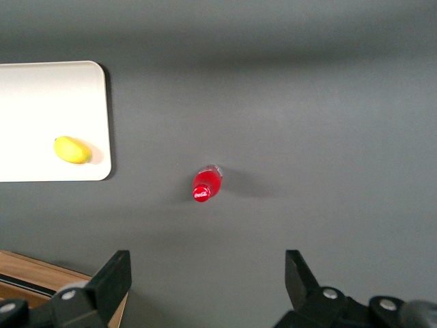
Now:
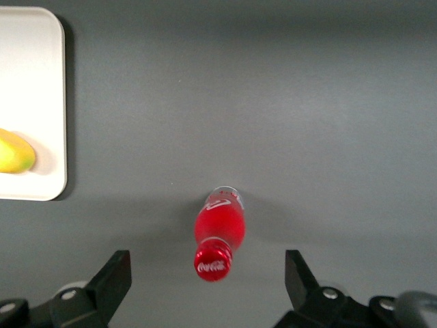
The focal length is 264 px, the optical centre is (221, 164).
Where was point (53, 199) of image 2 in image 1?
[103, 179]
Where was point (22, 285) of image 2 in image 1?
[87, 235]
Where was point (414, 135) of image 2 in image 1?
[326, 125]
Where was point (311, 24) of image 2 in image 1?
[257, 60]
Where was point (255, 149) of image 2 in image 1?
[228, 140]
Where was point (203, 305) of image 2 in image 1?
[202, 241]
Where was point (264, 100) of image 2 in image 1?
[232, 109]
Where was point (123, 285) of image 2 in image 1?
on the gripper
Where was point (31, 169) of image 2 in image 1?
[88, 161]
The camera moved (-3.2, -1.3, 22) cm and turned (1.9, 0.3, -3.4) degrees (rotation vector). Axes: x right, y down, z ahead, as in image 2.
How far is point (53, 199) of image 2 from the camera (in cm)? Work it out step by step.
In image 1: (103, 179)
Lens distortion: small
Without the rotation = (103, 179) rotated by (-1.9, -0.3, 3.4) degrees = (100, 181)
Disparity in x = 100 - 53 = 47 px
Pixels from centre = 100 - 221 = -121 px
Depth = (focal length × move right - pixels from centre × move ahead) / disparity = (264 × (-3.2) - (-121) × 22) / 47 = (-844.8 - (-2662)) / 47 = 1817.2 / 47 = 38.7 cm
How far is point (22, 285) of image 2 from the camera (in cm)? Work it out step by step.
In image 1: (87, 235)
Lens distortion: small
Without the rotation = (87, 235) rotated by (-1.9, -0.3, 3.4) degrees = (80, 236)
Disparity in x = 80 - 22 = 58 px
Pixels from centre = 80 - 221 = -141 px
Depth = (focal length × move right - pixels from centre × move ahead) / disparity = (264 × (-3.2) - (-141) × 22) / 58 = (-844.8 - (-3102)) / 58 = 2257.2 / 58 = 38.9 cm
